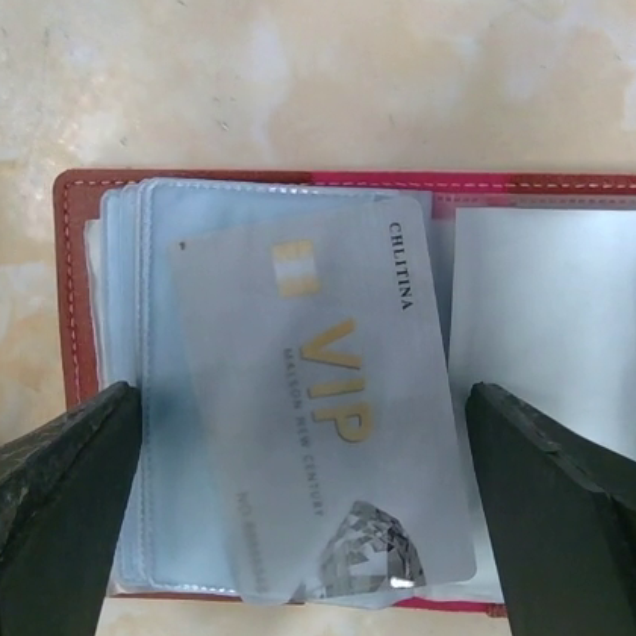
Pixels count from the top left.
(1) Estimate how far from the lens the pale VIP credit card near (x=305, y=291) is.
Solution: ~13.6 cm
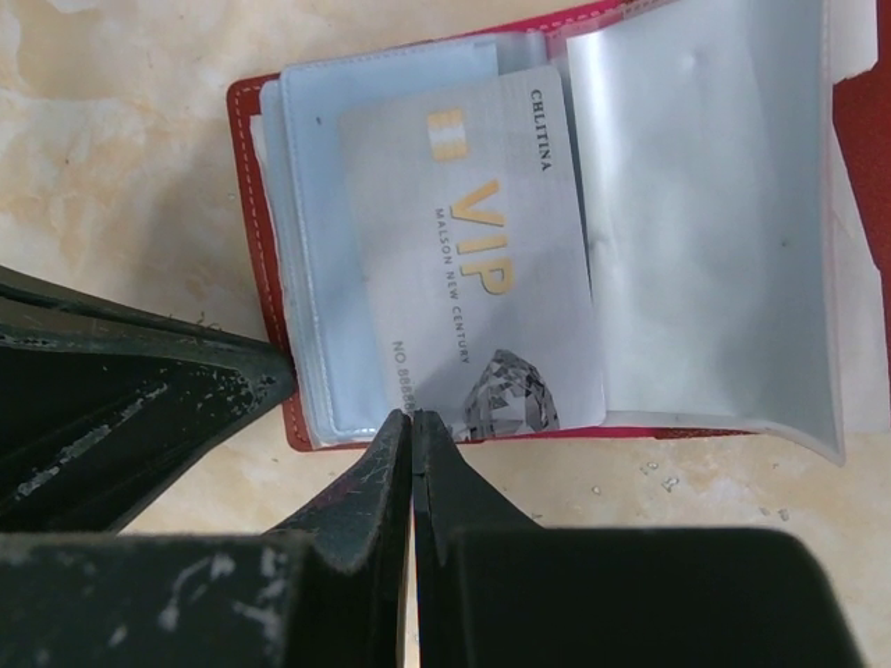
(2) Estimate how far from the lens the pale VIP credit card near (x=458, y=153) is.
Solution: ~14.0 cm
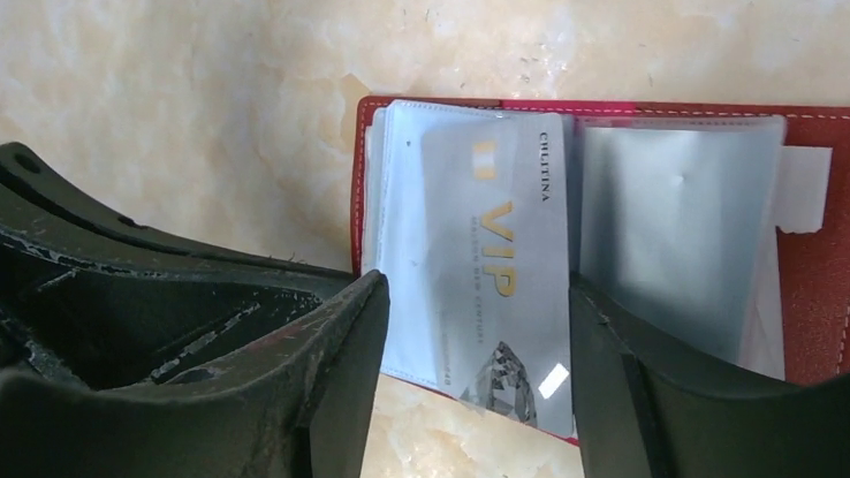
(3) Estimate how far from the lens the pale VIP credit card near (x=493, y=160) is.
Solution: ~14.5 cm
